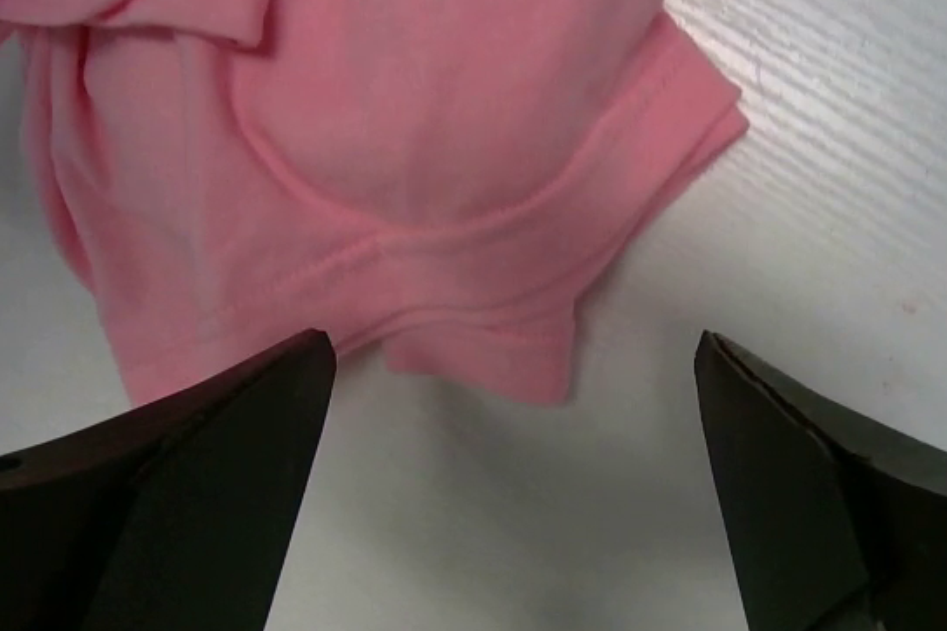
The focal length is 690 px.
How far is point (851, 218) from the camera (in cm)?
17.9
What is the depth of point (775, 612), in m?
0.101
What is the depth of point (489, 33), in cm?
13.8
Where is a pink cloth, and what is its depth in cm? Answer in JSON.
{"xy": [363, 93], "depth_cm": 15.0}
